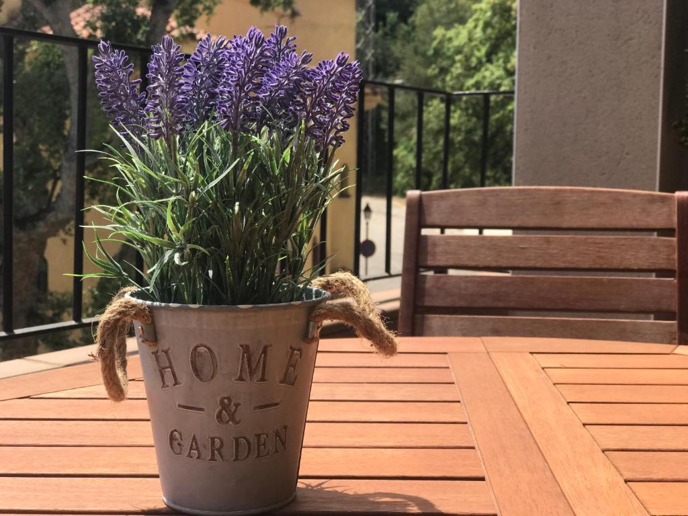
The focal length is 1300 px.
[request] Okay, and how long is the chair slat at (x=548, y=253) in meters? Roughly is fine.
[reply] 0.4 m.
